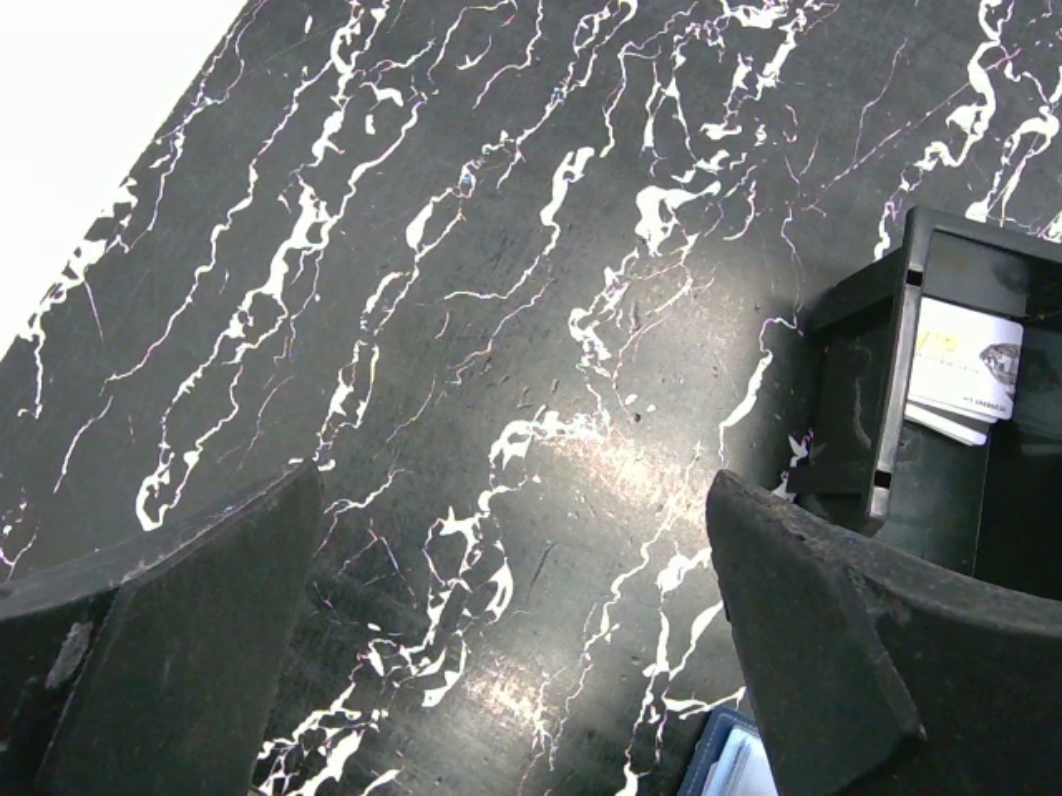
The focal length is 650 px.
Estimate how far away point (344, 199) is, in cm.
35.0
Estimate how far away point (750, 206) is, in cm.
36.4
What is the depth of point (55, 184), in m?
0.341
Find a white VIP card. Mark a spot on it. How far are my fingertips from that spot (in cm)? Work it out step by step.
Where the fingertips would meet: at (511, 485), depth ≈ 14.9 cm
White VIP card: at (964, 368), depth ≈ 34.2 cm
Ahead = object depth - fingertip depth = 34.2 - 14.9 = 19.3 cm
Right of the fingertips ≈ 23.8 cm
Down from the fingertips ≈ -3.7 cm
Total distance = √(ahead² + right² + down²) = √(19.3² + 23.8² + (-3.7)²) = 30.9 cm
